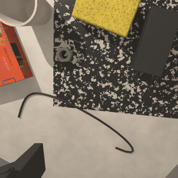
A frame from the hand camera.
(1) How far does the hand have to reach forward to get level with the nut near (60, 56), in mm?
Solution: roughly 232 mm
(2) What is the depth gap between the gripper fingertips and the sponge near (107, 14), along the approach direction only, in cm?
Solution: roughly 20.0 cm
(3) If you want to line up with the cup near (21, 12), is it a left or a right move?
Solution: left
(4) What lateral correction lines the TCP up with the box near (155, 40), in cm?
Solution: 5.6 cm to the right
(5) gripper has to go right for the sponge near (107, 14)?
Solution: no
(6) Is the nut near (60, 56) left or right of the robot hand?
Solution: left
